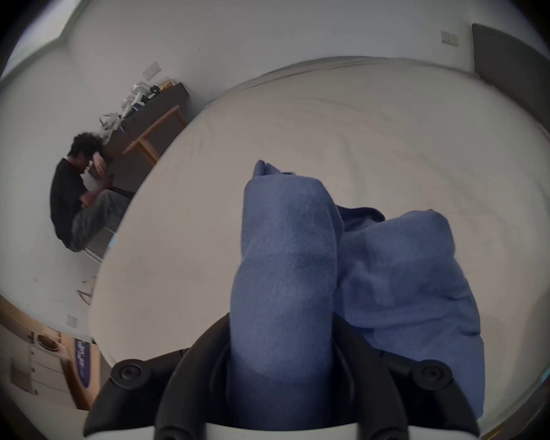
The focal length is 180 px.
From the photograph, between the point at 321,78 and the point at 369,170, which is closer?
the point at 369,170

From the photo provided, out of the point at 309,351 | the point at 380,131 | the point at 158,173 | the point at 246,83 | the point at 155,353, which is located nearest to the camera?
the point at 309,351

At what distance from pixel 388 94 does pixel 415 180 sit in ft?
1.12

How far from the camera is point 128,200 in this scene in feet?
2.91

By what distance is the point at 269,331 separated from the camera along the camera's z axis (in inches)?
2.38

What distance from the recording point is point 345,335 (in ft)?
0.22

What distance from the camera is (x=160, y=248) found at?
27.0cm

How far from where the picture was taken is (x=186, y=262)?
229mm

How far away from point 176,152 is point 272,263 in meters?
0.62

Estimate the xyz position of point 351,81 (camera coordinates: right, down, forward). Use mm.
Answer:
(250, -467, 443)

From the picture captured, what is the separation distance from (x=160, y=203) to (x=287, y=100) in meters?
0.45

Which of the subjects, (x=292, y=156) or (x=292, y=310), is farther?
(x=292, y=156)

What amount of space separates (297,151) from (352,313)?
247 mm

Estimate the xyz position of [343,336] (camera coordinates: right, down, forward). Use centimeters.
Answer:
(3.1, 5.3, 6.6)

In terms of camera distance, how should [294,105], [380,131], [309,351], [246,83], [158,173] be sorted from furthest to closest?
[246,83], [158,173], [294,105], [380,131], [309,351]

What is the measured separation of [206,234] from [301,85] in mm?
611

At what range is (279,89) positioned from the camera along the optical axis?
0.57m

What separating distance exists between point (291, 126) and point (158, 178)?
0.42 meters

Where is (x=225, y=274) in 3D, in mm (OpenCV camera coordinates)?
(-59, 63, 196)

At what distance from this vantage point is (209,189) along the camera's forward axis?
0.31 meters

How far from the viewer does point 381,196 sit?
0.18 meters

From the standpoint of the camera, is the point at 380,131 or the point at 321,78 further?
the point at 321,78

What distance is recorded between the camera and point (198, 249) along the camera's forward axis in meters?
0.23
